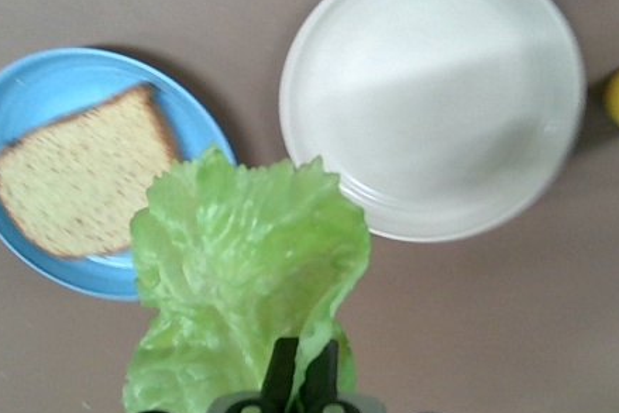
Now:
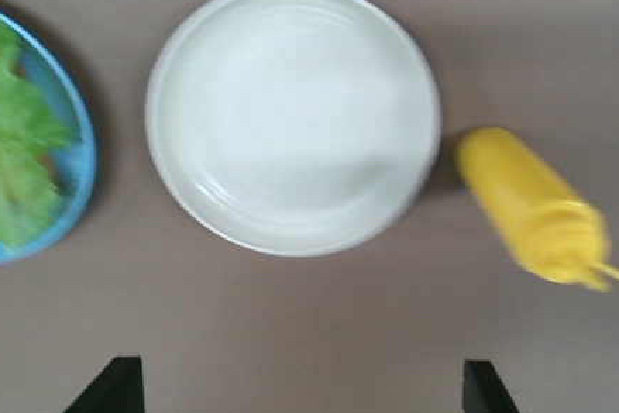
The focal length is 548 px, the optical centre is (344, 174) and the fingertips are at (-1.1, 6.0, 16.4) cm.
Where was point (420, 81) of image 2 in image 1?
[555, 29]
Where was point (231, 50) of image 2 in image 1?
[351, 43]
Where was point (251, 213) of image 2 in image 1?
[398, 205]
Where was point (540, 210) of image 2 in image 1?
out of view
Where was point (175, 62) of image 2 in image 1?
[299, 69]
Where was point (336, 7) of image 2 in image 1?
out of view
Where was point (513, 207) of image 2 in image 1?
out of view
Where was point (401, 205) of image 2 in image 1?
[556, 166]
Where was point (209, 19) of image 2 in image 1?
[323, 17]
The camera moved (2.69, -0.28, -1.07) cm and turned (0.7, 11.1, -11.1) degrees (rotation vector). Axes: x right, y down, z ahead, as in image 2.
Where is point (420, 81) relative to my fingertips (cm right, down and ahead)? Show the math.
Match in image 1: (555, 29)
Lens distortion: small
Corrected for the turn = (555, 29) rotated by (-0.7, -11.1, 11.1) degrees = (462, 75)
Parallax in x = 462 - 420 = 42 px
Pixels from centre = 462 - 344 = 118 px
Depth = (focal length · move right - pixels from centre · move ahead) / parallax = (548 · 2.69 - 118 · (-1.07)) / 42 = (1474.12 - (-126.26)) / 42 = 1600.38 / 42 = 38.1 cm
Right of the camera = (x - centre x) · depth / focal length = (420 - 344) · 38.1 / 548 = 5.3 cm
Down from the camera = (y - centre y) · depth / focal length = (81 - 174) · 38.1 / 548 = -6.5 cm
Offset = (right, down, depth) - fingertips = (5.3, -6.5, 38.1) - (-1.1, 6.0, 16.4) = (6.4, -12.5, 21.7) cm
Is that point where the fingertips would close? no
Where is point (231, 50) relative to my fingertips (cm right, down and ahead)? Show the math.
Match in image 1: (351, 43)
Lens distortion: small
Corrected for the turn = (351, 43) rotated by (-0.7, -11.1, 11.1) degrees = (269, 42)
Parallax in x = 269 - 231 = 38 px
Pixels from centre = 269 - 344 = -75 px
Depth = (focal length · move right - pixels from centre · move ahead) / parallax = (548 · 2.69 - (-75) · (-1.07)) / 38 = (1474.12 - 80.25) / 38 = 1393.87 / 38 = 36.7 cm
Right of the camera = (x - centre x) · depth / focal length = (231 - 344) · 36.7 / 548 = -7.6 cm
Down from the camera = (y - centre y) · depth / focal length = (50 - 174) · 36.7 / 548 = -8.3 cm
Offset = (right, down, depth) - fingertips = (-7.6, -8.3, 36.7) - (-1.1, 6.0, 16.4) = (-6.5, -14.3, 20.3) cm
Is that point where the fingertips would close? no
